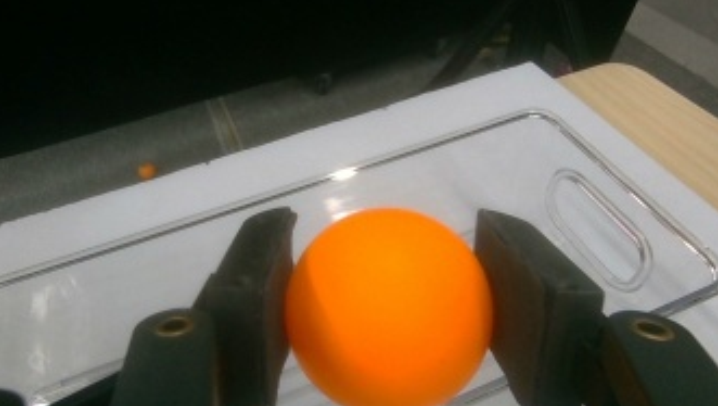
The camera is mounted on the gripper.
Between point (619, 137) and point (174, 1), the one lying at greater depth is point (174, 1).
The vector from point (174, 1) to point (682, 18) has a length of 174.3 cm.
The range from the camera to point (103, 96) is 87.7 cm.
The estimated distance from point (619, 137) to point (452, 70) is 107.3 cm.
The distance from the camera to point (452, 70) is 132.5 cm.
